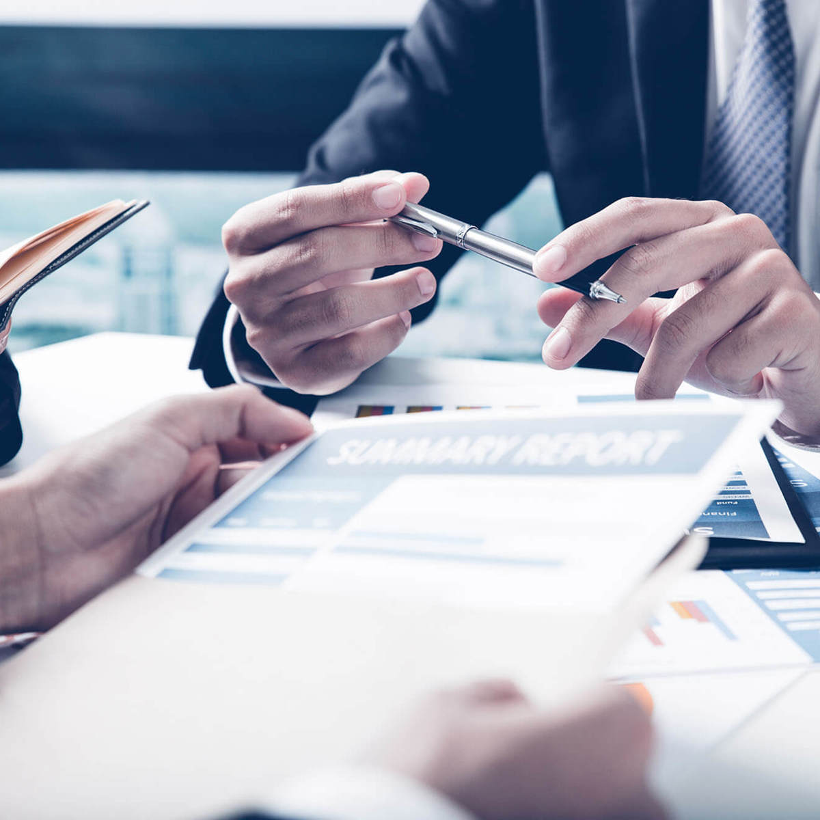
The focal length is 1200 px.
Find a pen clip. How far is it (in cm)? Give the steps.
Pixel: (415, 225)
Endpoints: (392, 216), (438, 234)
Apparent size = √((438 - 392)² + (234 - 216)²) = 49 px
Real size ≈ 2.4 cm
Distance = focal length × real size / apparent size = 1200 × 2.4 / 49 = 58.8 cm
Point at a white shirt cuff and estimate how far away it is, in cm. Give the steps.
Pixel: (237, 363)
Endpoints: (225, 317), (260, 386)
Apparent size = √((260 - 225)² + (386 - 317)²) = 77 px
Real size ≈ 4.5 cm
Distance = focal length × real size / apparent size = 1200 × 4.5 / 77 = 70.1 cm
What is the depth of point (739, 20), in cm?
81.9
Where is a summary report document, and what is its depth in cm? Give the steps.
Pixel: (474, 505)
Endpoints: (144, 564), (754, 446)
Apparent size = √((754 - 144)² + (564 - 446)²) = 621 px
Real size ≈ 21.9 cm
Distance = focal length × real size / apparent size = 1200 × 21.9 / 621 = 42.3 cm
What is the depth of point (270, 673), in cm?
37.6
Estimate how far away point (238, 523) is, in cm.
44.7
